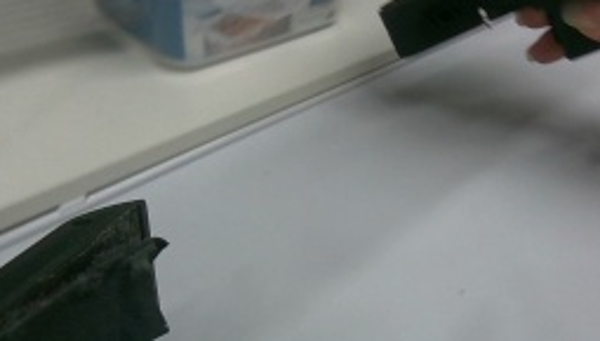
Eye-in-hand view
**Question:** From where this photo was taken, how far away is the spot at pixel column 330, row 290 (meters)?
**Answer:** 0.18 meters

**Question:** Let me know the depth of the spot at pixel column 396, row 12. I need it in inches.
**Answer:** 9 inches

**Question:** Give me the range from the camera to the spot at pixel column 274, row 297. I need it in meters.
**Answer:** 0.17 meters

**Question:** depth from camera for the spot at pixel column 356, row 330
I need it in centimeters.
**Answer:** 17 centimeters

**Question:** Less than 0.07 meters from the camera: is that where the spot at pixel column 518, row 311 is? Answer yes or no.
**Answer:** No

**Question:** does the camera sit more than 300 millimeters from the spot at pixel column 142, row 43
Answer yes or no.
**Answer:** No

